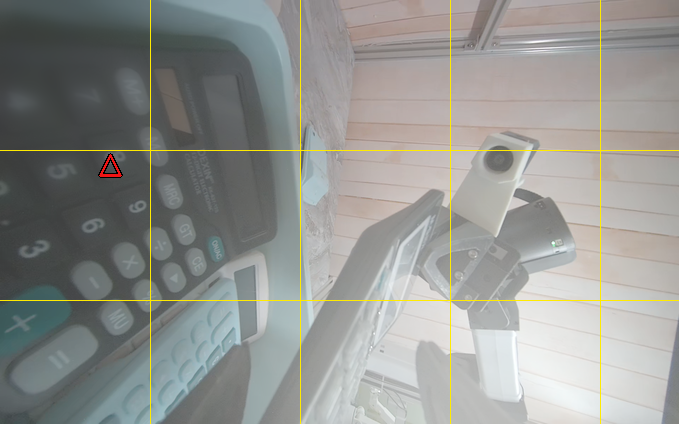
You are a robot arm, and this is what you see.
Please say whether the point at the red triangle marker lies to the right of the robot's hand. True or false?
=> False.
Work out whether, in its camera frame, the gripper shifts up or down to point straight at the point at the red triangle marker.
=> Up.
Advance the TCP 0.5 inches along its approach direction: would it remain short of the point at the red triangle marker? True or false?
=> True.
